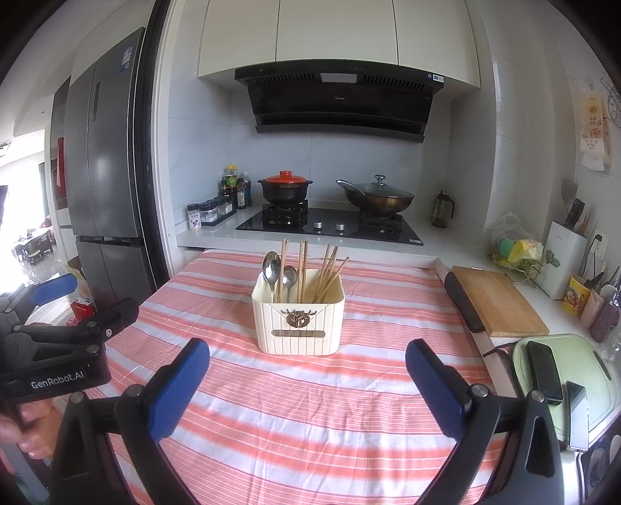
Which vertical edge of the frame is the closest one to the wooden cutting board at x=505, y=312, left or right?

right

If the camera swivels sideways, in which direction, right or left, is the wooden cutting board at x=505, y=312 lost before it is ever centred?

left

